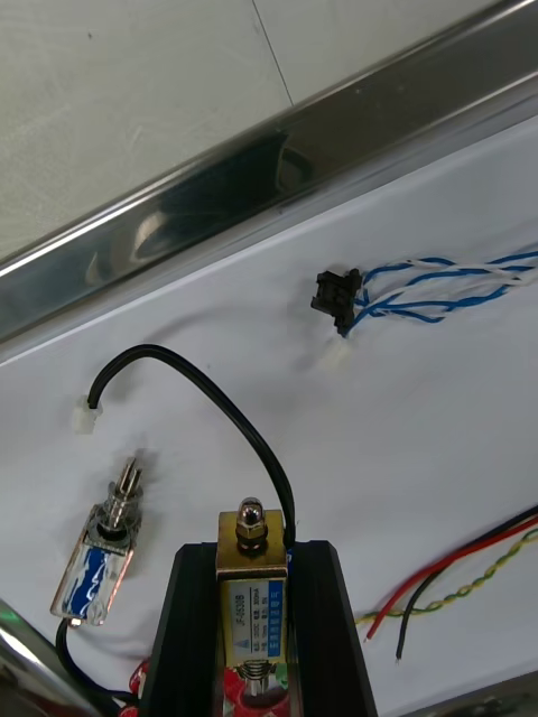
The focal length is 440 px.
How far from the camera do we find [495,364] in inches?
4.76

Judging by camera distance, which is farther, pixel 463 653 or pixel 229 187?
pixel 463 653

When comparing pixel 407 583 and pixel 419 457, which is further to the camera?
pixel 407 583

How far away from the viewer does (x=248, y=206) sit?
0.237 ft

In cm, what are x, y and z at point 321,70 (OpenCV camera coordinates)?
(1.3, -5.9, 9.2)

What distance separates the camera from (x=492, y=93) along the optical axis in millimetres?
68

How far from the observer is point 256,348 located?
0.371 feet

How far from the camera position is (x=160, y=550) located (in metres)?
0.139

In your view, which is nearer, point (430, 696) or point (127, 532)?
point (127, 532)

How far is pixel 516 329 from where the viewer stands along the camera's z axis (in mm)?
117

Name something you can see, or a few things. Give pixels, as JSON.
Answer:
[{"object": "black cable", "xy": [212, 393]}]

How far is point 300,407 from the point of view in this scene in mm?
121

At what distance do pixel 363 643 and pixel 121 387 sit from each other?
0.137 meters

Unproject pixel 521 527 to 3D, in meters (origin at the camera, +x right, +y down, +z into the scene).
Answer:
(0.088, 0.060, 0.145)

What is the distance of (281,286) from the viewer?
4.20 inches

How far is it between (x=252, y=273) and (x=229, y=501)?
70 millimetres

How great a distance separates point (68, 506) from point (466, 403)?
0.392ft

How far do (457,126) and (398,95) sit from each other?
0.012 meters
